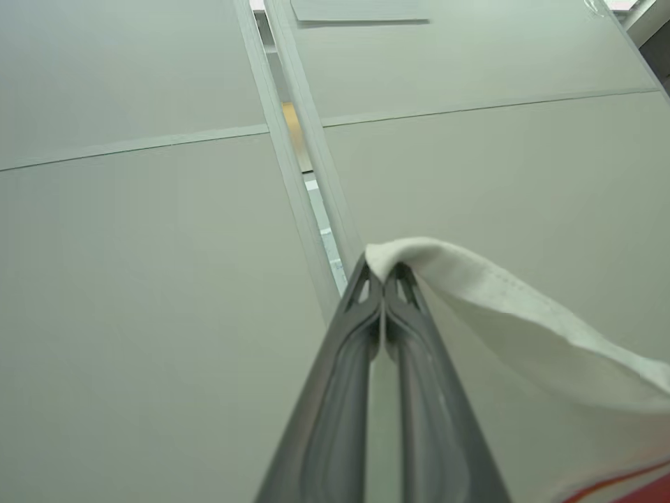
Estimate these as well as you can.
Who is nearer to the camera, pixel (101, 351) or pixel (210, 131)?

Pixel (101, 351) is the nearer one.

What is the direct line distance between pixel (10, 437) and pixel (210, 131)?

I'd say 46.1 cm.

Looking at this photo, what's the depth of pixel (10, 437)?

It's 40.2 cm away.

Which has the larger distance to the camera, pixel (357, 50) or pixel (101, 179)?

Pixel (357, 50), I'd say.

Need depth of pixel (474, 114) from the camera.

It's about 63.4 cm away.

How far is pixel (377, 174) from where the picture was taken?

Around 57.1 cm.

